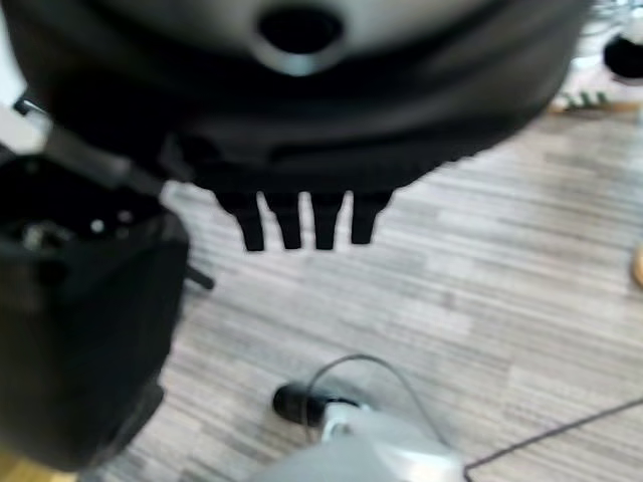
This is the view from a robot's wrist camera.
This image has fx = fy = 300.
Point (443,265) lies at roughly 583mm from the camera.
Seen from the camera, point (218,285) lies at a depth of 670mm.
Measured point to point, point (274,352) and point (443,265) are 369mm apart.
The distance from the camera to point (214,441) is 553mm.
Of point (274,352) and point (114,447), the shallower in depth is point (114,447).
